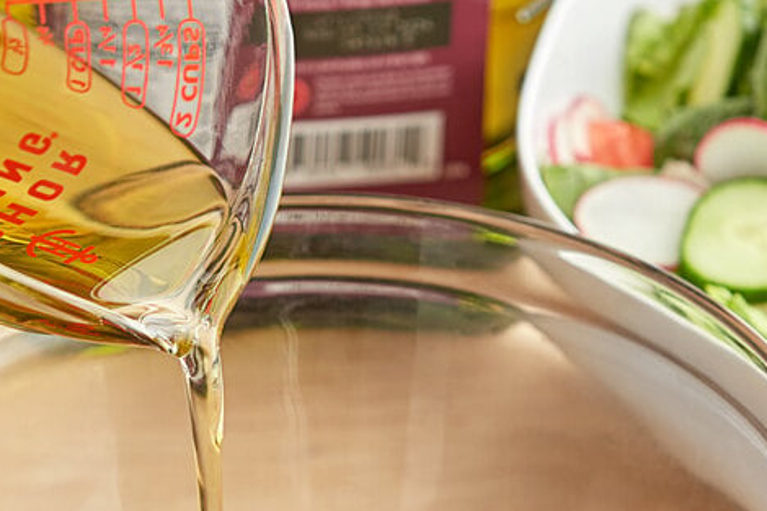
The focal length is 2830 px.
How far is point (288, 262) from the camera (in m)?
0.602
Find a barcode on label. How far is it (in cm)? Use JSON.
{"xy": [366, 151], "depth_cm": 71.2}
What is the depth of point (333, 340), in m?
0.609
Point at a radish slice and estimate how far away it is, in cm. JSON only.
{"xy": [638, 216], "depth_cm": 69.6}
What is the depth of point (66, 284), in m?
0.502
